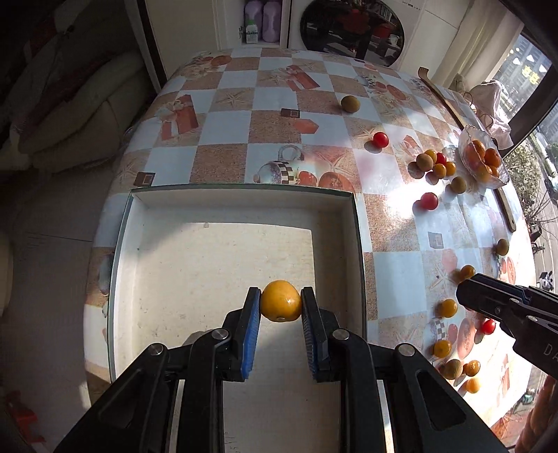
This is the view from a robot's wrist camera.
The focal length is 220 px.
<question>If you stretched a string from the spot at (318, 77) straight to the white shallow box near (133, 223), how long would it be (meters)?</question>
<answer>0.361 meters.</answer>
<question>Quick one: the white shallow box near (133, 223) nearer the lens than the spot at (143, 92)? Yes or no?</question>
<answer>Yes.</answer>
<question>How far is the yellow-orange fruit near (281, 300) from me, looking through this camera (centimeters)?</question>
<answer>10.8 centimeters.</answer>
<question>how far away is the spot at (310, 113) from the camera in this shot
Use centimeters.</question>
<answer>26.1 centimeters.</answer>
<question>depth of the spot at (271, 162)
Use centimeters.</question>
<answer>22.8 centimeters.</answer>
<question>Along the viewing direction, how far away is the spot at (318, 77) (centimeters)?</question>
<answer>29.8 centimeters.</answer>
